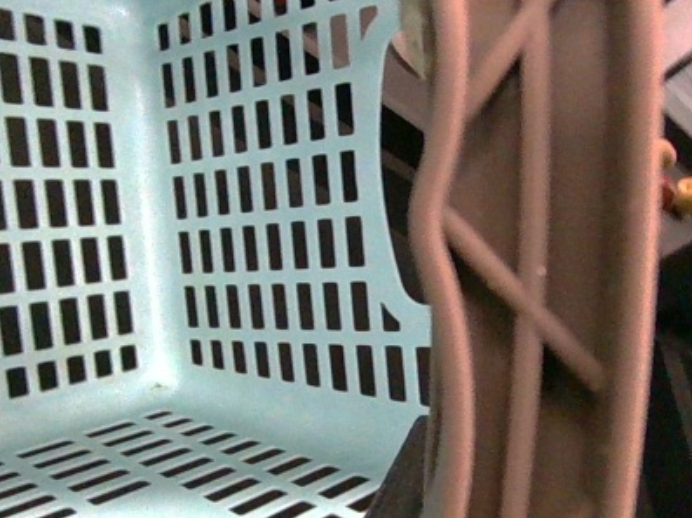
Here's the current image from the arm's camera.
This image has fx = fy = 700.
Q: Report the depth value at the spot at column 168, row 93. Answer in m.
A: Roughly 0.343m.
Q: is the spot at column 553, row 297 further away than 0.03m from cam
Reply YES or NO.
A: YES.
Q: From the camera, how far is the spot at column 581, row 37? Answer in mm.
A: Close to 65mm.
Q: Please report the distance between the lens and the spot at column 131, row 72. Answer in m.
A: Maybe 0.335m.
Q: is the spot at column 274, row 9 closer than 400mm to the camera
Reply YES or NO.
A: YES.
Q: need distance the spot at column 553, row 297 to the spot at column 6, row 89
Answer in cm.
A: About 29.5cm.
